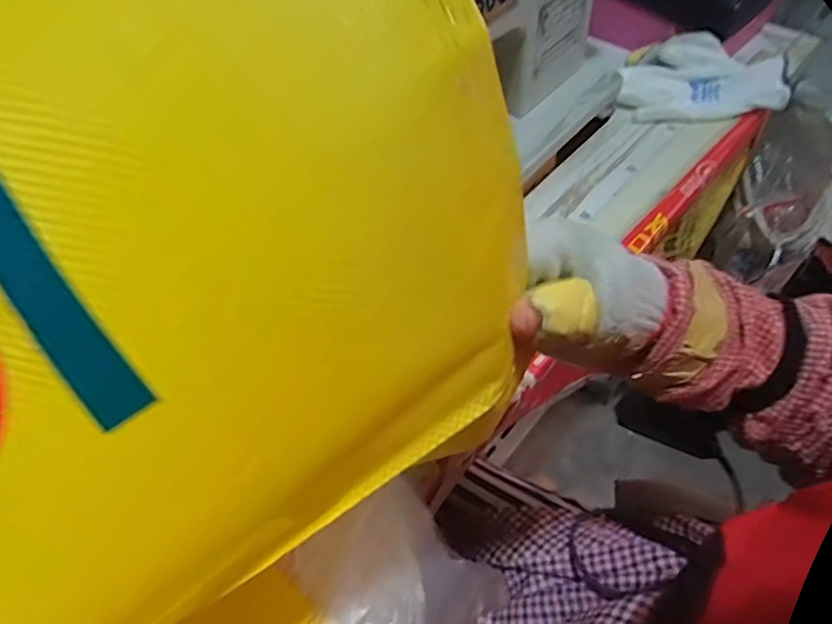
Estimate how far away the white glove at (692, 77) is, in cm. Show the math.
Endpoints: (620, 81), (787, 70)
Physical size: about 20.8 cm
Size in pixels = sqrt((787 - 620)^2 + (81 - 70)^2) = 167 px
Focal length: about 550 px
Distance = focal length * physical size / size in pixels = 550 * 20.8 / 167 = 68.5 cm
